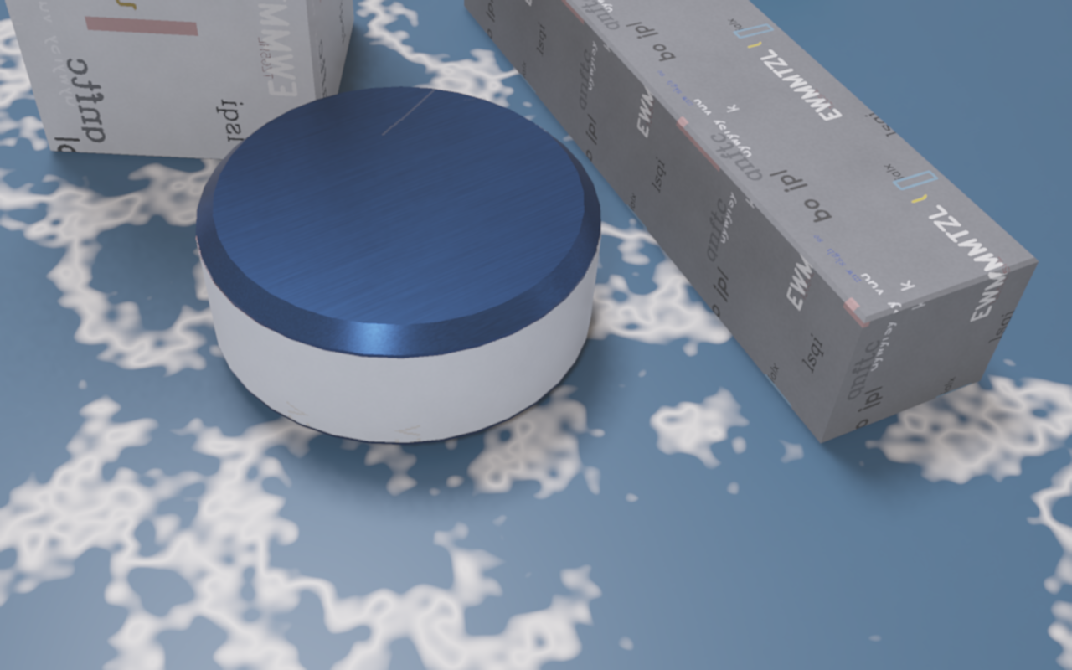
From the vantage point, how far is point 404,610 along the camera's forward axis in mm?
219

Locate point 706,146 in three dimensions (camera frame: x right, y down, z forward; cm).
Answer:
(3.7, -4.1, 25.9)

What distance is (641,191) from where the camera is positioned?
291mm

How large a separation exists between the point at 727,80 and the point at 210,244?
0.12 meters

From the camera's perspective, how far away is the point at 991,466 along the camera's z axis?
0.819 feet

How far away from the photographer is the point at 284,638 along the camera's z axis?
0.21 m

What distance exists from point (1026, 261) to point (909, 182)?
3.0cm

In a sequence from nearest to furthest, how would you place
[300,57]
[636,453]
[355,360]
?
[355,360] < [636,453] < [300,57]

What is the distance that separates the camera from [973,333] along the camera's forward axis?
0.25 meters

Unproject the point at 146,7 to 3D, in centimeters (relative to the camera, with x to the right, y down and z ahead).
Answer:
(-9.1, -7.6, 27.4)

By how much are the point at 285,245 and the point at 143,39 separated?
0.08m

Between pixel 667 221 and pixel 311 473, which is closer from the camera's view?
pixel 311 473

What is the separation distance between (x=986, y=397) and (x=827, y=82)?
0.08 m

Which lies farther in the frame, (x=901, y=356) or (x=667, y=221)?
(x=667, y=221)

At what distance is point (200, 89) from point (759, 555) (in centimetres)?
17.4

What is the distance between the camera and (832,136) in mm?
263

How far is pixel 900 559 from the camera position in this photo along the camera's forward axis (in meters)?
0.23

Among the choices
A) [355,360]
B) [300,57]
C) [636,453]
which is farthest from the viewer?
[300,57]

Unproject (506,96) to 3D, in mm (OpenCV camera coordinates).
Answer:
(-8, -67, 333)

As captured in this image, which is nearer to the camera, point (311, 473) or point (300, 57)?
point (311, 473)

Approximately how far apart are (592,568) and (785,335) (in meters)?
0.07

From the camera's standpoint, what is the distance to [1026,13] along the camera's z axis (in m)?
0.38

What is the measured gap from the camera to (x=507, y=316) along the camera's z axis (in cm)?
22.6
